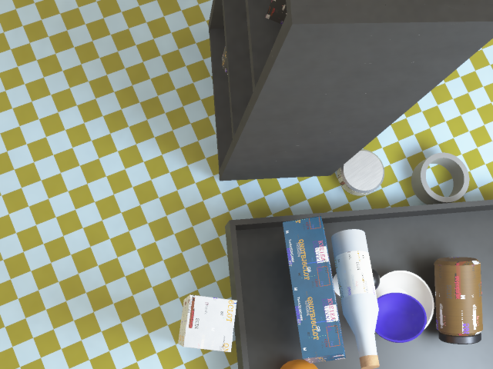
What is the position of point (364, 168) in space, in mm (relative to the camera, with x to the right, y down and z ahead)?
(222, -30, 1284)

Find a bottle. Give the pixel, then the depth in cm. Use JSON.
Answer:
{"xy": [357, 291], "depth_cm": 113.6}

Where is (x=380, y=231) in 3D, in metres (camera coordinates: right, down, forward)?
(0.255, 0.088, 1.297)

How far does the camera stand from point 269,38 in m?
0.851

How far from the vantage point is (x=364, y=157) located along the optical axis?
128.8cm

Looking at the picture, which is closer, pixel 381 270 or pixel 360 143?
pixel 360 143

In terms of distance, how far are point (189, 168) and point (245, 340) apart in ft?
1.098

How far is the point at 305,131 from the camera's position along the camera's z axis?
97.7cm

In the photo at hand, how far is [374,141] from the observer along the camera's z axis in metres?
1.335

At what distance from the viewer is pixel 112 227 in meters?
1.233

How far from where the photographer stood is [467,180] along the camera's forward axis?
4.243 feet

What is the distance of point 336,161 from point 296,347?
0.341 meters

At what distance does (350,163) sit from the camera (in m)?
1.282

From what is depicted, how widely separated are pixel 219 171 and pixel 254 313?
265 millimetres

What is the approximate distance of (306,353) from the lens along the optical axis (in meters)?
1.025

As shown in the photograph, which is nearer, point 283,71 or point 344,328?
point 283,71

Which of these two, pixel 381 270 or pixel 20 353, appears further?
pixel 381 270

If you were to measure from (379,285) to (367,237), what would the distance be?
95 mm
